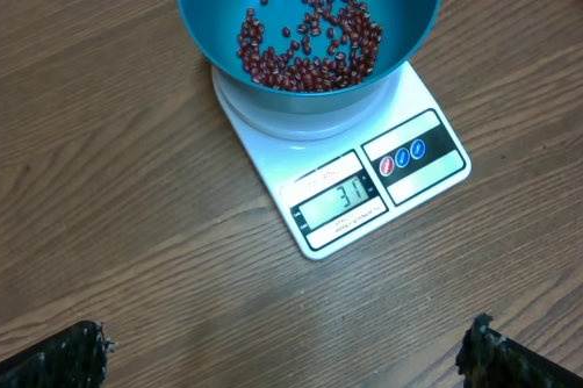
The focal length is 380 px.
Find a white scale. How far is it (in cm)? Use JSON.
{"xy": [352, 163], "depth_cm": 29.5}
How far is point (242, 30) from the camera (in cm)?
29.6
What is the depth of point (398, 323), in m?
0.289
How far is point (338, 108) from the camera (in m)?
0.250
